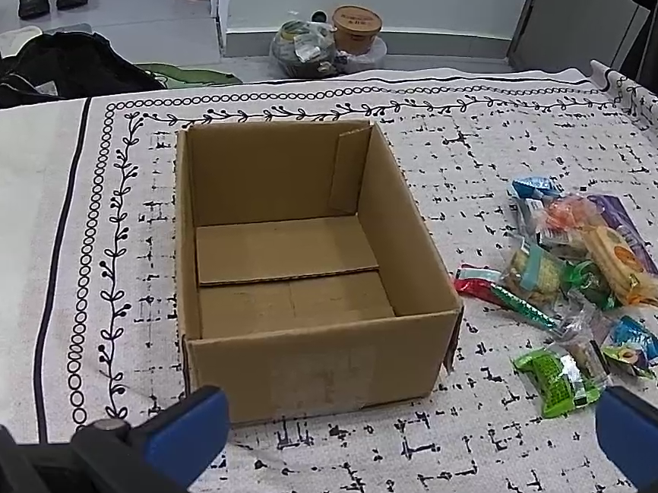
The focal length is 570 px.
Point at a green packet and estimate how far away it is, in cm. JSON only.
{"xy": [553, 380], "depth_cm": 39.5}
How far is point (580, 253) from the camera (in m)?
0.52
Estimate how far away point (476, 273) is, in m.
0.47
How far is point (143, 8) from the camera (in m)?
1.61
